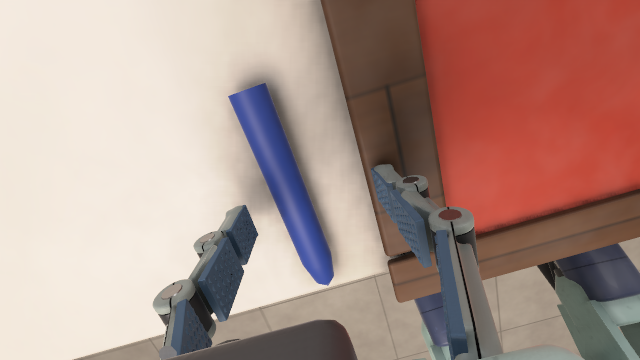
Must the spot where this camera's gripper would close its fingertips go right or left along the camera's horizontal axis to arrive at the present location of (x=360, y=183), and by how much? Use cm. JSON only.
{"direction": "right", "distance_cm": 3.4}

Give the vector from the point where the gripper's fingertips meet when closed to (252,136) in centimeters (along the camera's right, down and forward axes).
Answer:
(-3.7, -4.7, -0.3)

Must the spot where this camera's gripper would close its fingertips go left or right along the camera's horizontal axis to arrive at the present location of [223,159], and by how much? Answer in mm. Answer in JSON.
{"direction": "left", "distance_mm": 63}

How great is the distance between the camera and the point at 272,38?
0.560ft

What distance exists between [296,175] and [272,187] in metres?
0.017

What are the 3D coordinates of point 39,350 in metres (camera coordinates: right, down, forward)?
(-0.242, 0.147, 0.241)

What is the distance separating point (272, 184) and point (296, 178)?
0.052ft

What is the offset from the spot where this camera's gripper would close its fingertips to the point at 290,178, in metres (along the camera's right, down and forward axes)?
(-0.015, -0.022, 0.009)

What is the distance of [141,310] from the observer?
0.765 ft

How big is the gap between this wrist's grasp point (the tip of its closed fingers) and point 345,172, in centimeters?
4.7

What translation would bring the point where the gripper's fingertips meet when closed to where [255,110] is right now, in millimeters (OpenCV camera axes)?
(-33, -61, -9)

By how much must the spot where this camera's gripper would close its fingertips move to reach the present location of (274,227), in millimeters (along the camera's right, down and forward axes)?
(-31, 16, 43)

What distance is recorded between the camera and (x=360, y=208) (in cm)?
21.3

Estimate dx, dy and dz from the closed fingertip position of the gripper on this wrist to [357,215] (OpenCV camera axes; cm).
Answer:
(3.3, 0.6, 4.4)

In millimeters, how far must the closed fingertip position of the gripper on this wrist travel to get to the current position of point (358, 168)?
53

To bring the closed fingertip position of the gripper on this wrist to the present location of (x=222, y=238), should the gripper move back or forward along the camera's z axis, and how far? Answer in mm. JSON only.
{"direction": "back", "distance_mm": 23}

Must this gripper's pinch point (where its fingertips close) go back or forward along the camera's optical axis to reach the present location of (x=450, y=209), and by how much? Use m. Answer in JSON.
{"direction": "back", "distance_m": 0.061}

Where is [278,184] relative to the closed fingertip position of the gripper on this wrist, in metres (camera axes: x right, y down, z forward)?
(-0.022, -0.018, 0.008)

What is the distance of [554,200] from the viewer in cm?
20.7

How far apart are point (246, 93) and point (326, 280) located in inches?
5.72
